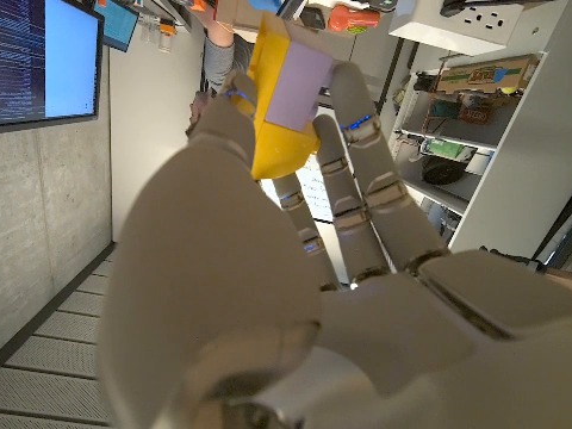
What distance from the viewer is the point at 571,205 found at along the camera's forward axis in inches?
51.35

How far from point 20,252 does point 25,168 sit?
0.420m

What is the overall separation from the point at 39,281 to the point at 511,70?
2.613 metres

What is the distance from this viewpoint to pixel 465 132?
6.317 ft

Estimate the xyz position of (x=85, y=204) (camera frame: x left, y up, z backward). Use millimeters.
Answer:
(1499, 70, -1817)

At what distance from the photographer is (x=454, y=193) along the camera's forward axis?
196.1cm

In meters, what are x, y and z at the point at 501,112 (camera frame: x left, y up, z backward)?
(-1.241, 0.542, -1.726)

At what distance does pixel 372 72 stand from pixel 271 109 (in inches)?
85.48

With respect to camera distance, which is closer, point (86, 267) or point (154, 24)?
point (154, 24)

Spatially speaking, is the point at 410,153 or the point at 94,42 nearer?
the point at 94,42

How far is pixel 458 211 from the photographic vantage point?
1.506 metres

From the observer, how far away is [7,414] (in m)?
1.010

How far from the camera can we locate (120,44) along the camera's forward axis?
149.4cm

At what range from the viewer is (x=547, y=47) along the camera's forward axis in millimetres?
1127

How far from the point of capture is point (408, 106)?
2013 millimetres

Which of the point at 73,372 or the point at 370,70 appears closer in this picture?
the point at 73,372

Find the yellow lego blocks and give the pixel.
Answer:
[280, 88]

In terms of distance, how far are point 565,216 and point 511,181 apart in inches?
10.70
